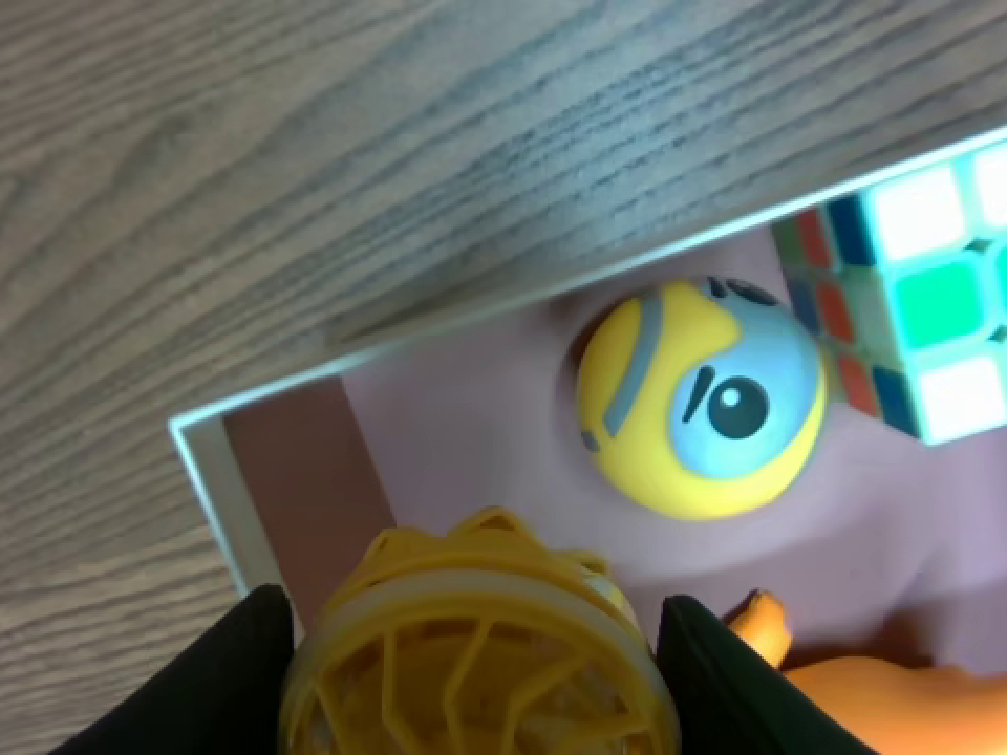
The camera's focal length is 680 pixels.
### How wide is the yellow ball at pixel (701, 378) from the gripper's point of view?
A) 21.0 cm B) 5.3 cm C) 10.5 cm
B)

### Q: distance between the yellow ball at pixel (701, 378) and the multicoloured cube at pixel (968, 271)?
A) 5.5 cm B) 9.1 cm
A)

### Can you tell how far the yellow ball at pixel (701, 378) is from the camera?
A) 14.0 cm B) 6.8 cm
A)

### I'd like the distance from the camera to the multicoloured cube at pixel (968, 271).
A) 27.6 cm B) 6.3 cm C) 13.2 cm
C)

